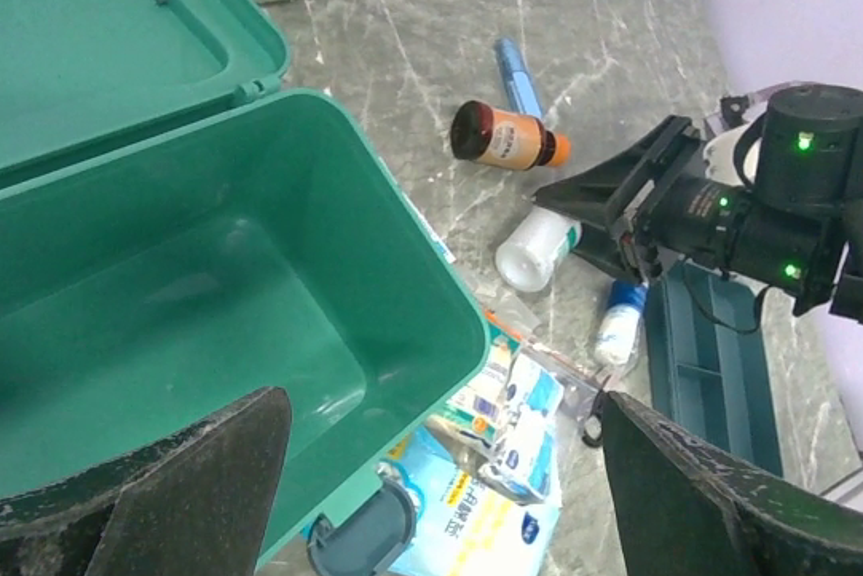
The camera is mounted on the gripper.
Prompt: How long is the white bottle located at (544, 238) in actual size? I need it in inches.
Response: I'd guess 2.6 inches.

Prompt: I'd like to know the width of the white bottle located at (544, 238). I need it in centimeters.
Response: 4.2 centimeters or so.

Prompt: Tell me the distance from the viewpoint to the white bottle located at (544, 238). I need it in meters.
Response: Its depth is about 0.472 meters.

